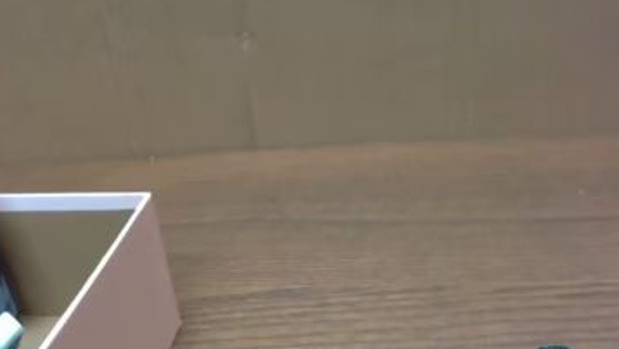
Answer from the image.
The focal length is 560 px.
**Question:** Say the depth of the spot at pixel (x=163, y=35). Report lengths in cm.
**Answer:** 58.5

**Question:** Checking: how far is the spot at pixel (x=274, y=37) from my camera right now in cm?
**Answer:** 58.3

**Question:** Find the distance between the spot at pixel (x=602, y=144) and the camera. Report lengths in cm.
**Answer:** 58.7

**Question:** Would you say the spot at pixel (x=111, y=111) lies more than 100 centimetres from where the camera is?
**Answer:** No

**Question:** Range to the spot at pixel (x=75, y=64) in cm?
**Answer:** 60.2

